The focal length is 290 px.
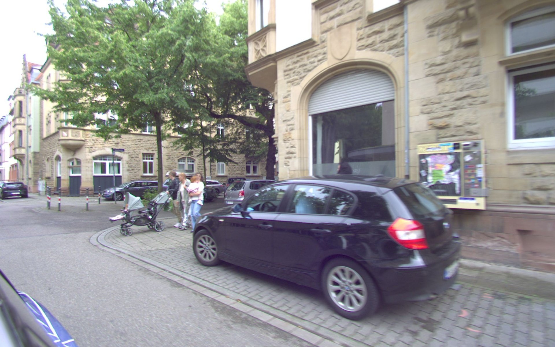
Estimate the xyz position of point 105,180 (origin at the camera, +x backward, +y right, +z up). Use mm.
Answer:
(-24364, -14174, -647)

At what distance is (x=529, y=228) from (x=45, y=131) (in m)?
35.8

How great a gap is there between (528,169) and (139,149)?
88.8 feet

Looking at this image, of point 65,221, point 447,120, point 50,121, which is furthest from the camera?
point 50,121

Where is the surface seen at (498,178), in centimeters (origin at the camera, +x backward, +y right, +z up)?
(-434, 339, -8)

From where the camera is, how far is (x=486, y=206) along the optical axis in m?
4.17

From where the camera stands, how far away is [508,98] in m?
4.34

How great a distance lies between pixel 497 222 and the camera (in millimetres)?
4298

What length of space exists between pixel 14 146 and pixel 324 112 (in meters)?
54.1

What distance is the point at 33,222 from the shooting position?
401 inches

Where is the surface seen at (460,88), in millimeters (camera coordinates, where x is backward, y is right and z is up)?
(-4652, 3014, 1316)

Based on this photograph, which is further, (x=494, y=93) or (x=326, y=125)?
(x=326, y=125)

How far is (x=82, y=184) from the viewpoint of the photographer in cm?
2334

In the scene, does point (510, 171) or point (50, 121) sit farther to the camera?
point (50, 121)

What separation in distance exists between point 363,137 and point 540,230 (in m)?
7.95

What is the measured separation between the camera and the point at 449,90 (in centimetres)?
475

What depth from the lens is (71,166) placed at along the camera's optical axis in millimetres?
23764

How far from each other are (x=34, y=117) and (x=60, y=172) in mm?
12430

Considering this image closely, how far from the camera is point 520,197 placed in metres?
4.17

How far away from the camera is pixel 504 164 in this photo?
4.27 meters

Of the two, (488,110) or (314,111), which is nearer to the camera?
(488,110)

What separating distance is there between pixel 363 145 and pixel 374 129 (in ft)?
2.50

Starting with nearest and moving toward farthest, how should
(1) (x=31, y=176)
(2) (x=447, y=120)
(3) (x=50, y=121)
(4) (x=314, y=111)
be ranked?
(2) (x=447, y=120) → (4) (x=314, y=111) → (3) (x=50, y=121) → (1) (x=31, y=176)
